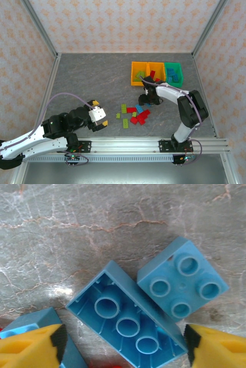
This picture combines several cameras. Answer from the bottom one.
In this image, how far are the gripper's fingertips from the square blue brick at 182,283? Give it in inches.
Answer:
1.8 in
